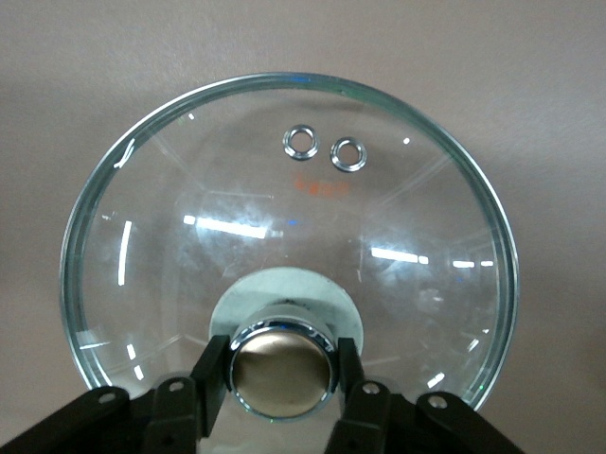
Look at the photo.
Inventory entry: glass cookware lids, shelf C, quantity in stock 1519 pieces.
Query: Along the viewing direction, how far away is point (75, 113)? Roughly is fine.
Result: Around 236mm.
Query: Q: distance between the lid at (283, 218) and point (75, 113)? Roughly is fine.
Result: Around 152mm.
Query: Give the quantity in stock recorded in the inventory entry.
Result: The recorded quantity in stock is 1519 pieces.
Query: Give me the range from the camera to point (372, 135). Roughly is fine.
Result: Around 222mm.
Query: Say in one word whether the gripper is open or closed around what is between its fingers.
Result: Closed
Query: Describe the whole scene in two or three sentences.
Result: A round, clear glass lid is seen from above against a plain greyish-brown surface, with bright reflections across the glass. Black gripper fingers reach in from the bottom of the view on either side of its metallic knob. Two small metal-rimmed holes and some faint orange markings are visible near the far edge of the lid.
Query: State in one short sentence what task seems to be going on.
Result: The gripper seems to be grasping a glass lid by its knob, either to lift it or set it down.
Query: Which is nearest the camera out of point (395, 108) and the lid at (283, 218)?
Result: Point (395, 108).
